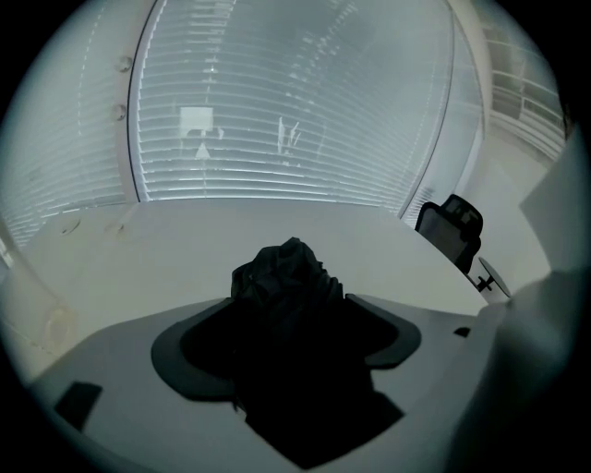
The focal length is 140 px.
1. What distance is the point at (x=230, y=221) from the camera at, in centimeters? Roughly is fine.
25 cm
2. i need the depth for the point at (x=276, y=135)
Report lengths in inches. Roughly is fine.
11 in
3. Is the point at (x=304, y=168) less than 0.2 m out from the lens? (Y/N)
N
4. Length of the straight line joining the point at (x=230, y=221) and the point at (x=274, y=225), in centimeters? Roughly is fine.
9 cm
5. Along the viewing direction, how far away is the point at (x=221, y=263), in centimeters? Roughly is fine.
18 cm
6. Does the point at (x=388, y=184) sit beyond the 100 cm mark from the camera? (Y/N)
N
